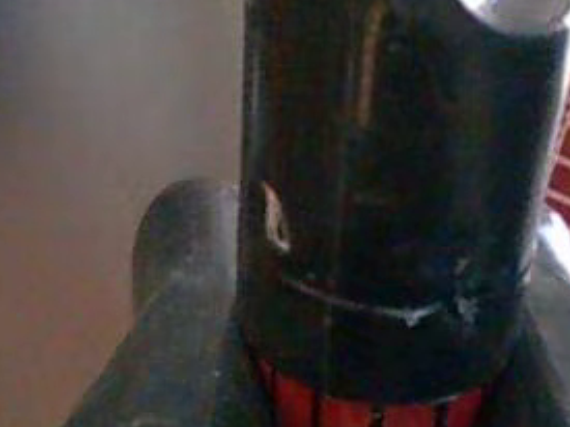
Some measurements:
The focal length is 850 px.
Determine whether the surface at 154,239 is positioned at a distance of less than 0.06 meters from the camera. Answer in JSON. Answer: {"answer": false}
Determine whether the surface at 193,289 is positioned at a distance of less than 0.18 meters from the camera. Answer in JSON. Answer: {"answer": true}
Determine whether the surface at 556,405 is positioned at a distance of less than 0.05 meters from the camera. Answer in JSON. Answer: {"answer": false}
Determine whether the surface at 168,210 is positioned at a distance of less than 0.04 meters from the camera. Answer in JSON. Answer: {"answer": false}
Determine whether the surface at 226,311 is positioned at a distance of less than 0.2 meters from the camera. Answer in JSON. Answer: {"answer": true}
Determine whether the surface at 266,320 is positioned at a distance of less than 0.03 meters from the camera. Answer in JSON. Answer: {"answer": false}
